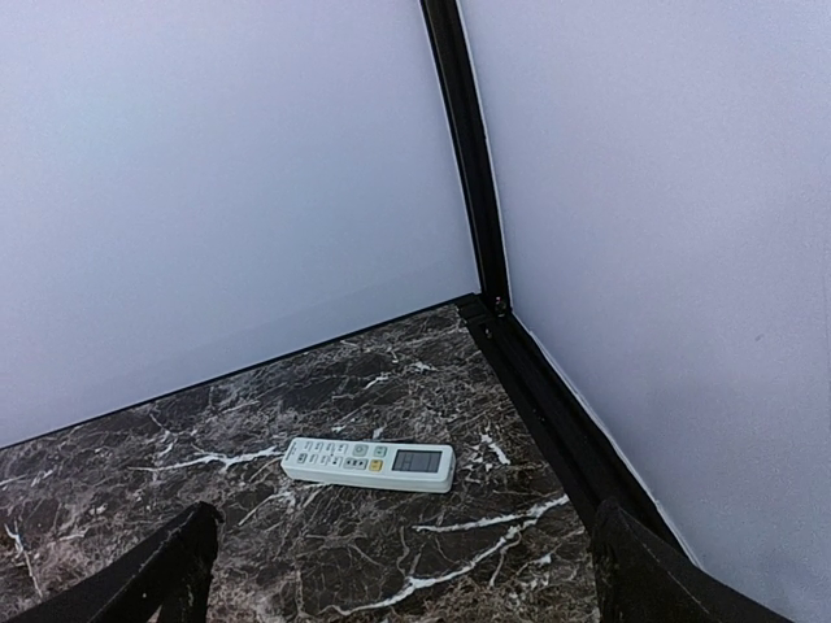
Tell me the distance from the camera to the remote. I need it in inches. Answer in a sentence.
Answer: The estimated depth of the remote from the camera is 13.6 inches.
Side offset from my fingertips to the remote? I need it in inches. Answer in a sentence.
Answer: Lining my fingers up with the remote takes a sideways move of 0.9 inches left.
